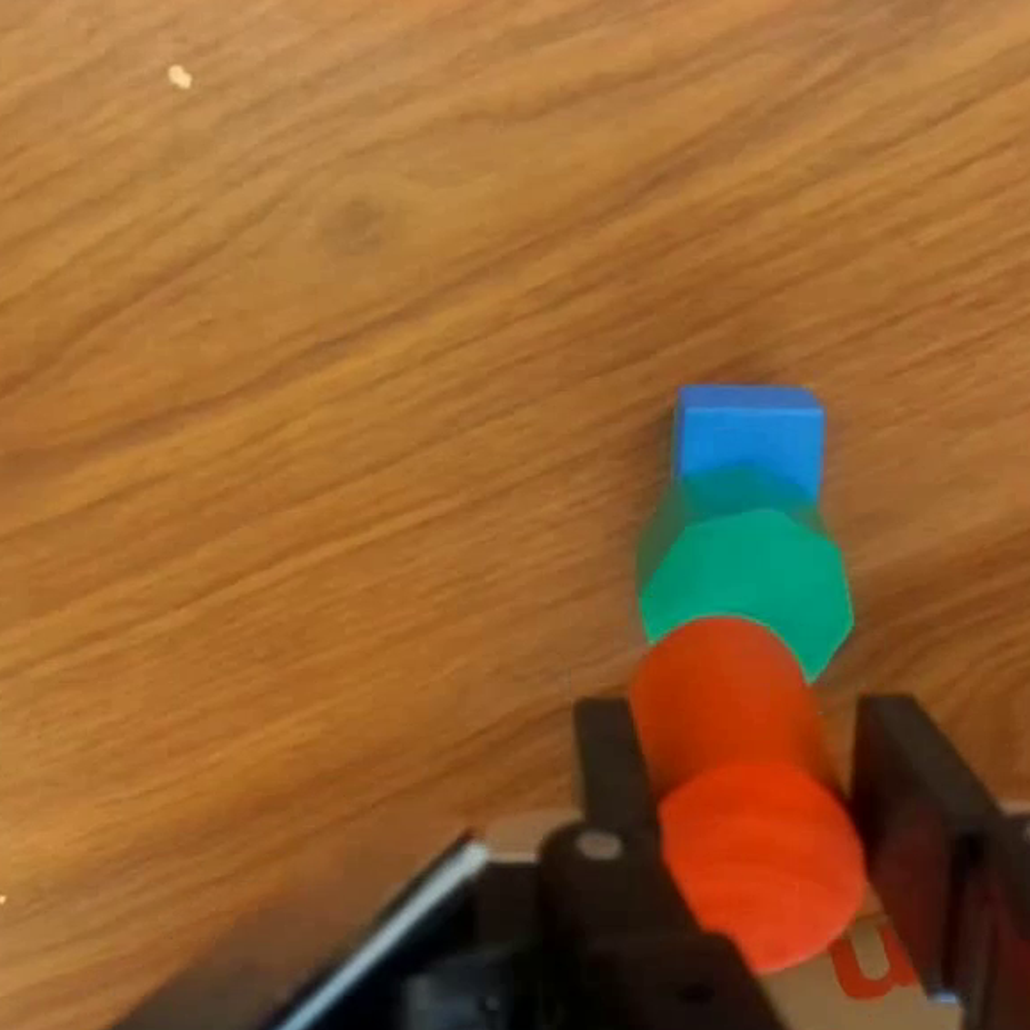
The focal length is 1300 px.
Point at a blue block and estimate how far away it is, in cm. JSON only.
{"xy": [744, 424], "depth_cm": 26.9}
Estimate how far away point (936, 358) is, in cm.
30.4
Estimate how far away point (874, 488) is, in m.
0.316
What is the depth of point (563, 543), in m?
0.327
